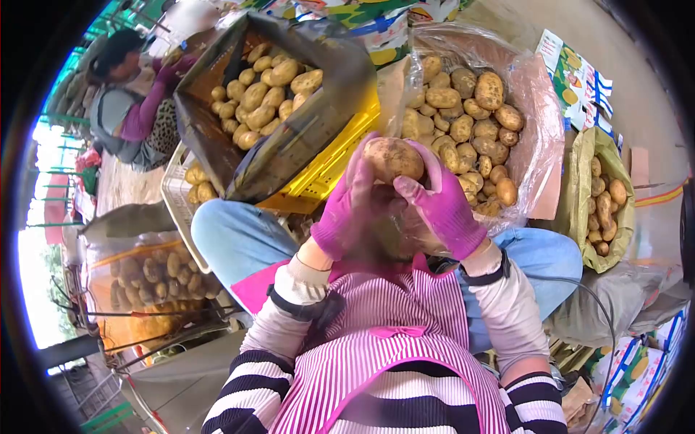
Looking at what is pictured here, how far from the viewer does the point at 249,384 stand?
0.625 ft

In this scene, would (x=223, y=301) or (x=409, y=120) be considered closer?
(x=409, y=120)

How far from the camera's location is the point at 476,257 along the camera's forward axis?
248 millimetres

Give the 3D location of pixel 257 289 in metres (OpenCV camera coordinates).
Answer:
(-0.186, 0.104, 0.377)

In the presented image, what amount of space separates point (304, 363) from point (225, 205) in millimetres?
301

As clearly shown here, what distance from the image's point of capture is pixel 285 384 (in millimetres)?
209

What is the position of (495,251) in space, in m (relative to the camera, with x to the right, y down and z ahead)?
(0.169, 0.021, 0.236)

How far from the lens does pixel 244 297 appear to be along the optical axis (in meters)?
0.366

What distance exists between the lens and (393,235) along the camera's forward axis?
779 mm

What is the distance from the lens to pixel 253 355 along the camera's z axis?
0.845ft

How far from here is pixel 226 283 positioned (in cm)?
35.0

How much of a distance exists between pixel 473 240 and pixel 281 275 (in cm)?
25.9

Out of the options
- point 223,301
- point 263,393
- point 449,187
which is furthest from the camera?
point 223,301

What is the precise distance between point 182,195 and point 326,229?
3.001ft

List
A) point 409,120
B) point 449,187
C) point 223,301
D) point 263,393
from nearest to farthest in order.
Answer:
point 263,393
point 449,187
point 409,120
point 223,301

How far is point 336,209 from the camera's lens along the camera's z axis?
267mm

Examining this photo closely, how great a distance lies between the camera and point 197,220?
1.075 feet

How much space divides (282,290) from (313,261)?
64mm

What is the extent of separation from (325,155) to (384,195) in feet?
1.012

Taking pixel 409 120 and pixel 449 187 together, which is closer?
pixel 449 187

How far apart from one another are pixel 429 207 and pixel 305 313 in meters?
0.231

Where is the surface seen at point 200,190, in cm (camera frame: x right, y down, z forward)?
(-63.5, -17.6, 72.4)
